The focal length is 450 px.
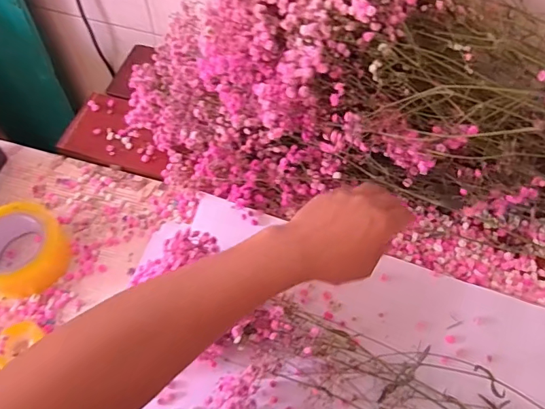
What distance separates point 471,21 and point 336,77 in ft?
0.539

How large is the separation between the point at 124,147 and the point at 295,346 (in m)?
0.404

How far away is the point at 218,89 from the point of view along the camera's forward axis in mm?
570

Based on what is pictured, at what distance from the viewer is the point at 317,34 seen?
20.54 inches

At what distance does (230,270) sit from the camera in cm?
33.6

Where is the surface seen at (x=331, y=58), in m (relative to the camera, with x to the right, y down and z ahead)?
(0.068, -0.167, 0.530)

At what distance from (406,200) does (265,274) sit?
1.114 ft

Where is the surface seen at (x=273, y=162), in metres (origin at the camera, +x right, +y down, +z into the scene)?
(0.001, -0.057, 0.616)

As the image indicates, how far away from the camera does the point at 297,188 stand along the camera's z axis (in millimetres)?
611

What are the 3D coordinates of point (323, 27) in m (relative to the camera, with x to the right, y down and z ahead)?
(0.056, -0.197, 0.518)

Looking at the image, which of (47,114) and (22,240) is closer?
(22,240)

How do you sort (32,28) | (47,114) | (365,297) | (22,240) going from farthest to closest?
(47,114)
(32,28)
(22,240)
(365,297)

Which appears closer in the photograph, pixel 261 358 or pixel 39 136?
pixel 261 358

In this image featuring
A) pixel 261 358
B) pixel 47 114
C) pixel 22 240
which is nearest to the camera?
pixel 261 358

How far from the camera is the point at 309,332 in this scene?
1.588ft

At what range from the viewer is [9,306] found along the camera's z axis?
0.565 metres

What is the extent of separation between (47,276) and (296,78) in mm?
396

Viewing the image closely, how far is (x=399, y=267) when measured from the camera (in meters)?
0.570

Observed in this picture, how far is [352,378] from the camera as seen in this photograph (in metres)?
0.506

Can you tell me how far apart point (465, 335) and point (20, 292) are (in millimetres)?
550

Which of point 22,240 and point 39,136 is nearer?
point 22,240

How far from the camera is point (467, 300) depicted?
1.802 feet

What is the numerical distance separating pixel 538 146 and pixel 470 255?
0.501ft
